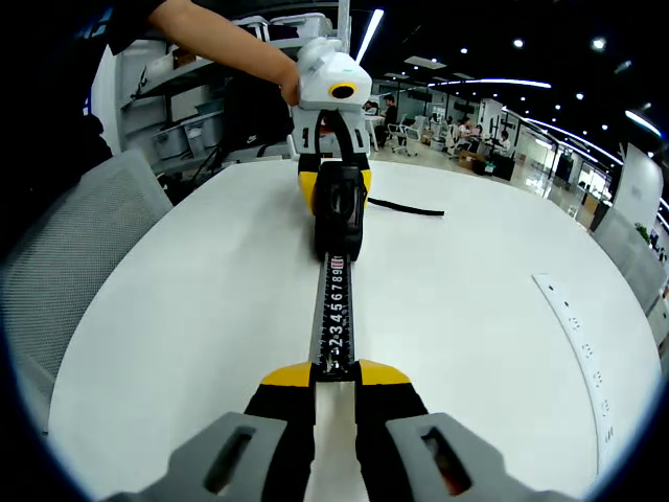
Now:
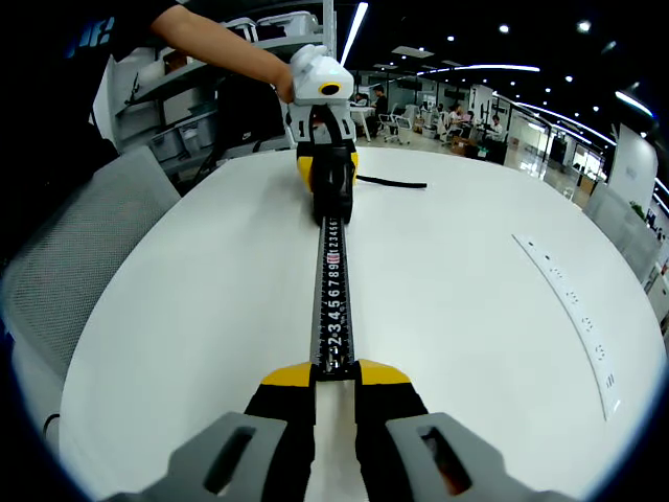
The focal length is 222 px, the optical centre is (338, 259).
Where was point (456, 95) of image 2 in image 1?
[465, 108]
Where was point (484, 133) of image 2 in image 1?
[492, 148]
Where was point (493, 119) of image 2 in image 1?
[502, 134]
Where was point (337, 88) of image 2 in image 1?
[351, 90]
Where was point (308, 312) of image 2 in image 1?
hidden
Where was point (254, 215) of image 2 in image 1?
[247, 239]
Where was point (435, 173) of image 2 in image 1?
[450, 195]
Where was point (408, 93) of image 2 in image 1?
[418, 104]
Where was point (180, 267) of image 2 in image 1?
[162, 297]
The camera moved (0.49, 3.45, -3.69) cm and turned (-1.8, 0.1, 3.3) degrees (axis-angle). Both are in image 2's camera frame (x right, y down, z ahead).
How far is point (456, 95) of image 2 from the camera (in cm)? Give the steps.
Match in image 1: (465, 108)
Lens distortion: too large to triangulate
Estimated depth ≈ 410.1 cm
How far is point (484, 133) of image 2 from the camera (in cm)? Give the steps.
Match in image 1: (492, 148)
Lens distortion: too large to triangulate
Estimated depth ≈ 348.5 cm
